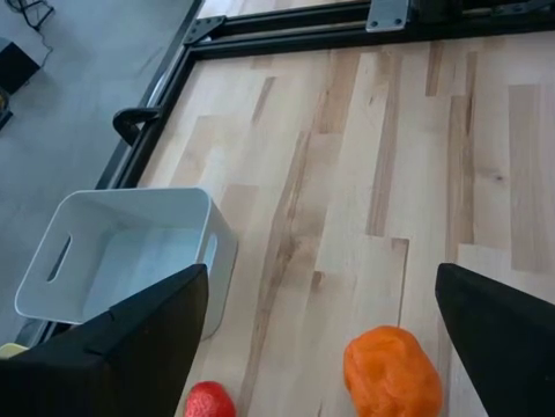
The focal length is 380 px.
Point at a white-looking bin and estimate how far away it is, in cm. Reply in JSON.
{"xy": [126, 236], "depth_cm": 46.4}
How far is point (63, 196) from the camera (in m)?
1.935
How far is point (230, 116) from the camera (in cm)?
51.9
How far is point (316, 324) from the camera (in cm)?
34.9
